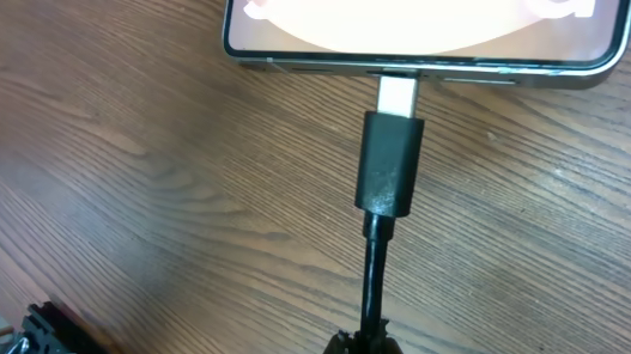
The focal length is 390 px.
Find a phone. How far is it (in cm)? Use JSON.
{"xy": [548, 43], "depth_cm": 6.1}
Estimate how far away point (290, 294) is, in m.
0.318
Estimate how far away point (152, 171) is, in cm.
37.9
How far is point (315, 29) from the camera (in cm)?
7.6
